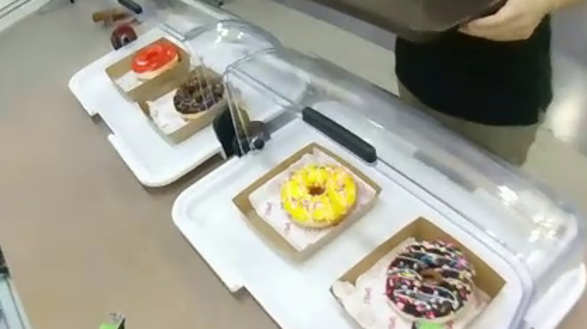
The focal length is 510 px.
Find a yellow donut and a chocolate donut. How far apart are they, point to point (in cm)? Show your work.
Yellow donut: at (320, 191), depth: about 64.4 cm
Chocolate donut: at (430, 276), depth: about 51.1 cm
Gap across the image: about 13.4 cm
Depth gap = 64.4 - 51.1 = 13.3 cm
Straight-line distance = sqrt(gap across the image^2 + depth gap^2) = sqrt(13.4^2 + 13.3^2) = 18.9 cm
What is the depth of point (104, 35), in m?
3.184
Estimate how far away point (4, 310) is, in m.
0.865
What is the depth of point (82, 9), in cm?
365.8
